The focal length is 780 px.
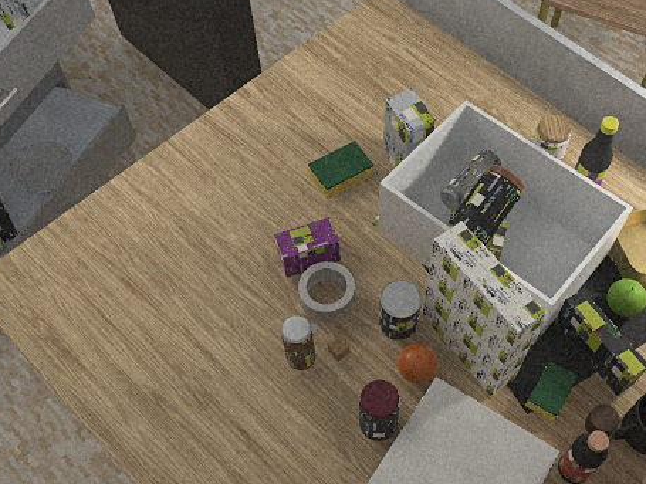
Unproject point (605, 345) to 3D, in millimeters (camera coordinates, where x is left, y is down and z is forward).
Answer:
(-490, 180, 1318)

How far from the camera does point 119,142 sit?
2.43 m

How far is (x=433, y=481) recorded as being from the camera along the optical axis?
47.94 inches

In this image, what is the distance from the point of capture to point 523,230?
5.079ft

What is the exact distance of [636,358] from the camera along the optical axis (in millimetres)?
1303

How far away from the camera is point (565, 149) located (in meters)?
1.60

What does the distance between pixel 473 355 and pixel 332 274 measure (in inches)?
12.45

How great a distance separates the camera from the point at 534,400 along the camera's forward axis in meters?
1.33

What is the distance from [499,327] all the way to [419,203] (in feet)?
1.52

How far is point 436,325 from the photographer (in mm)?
1430

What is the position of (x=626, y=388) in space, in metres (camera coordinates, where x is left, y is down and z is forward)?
(-0.546, 0.263, 1.359)

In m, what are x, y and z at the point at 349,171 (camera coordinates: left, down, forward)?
(-0.056, -0.145, 1.598)

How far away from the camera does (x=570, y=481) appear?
1289mm

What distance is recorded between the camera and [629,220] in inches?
60.02
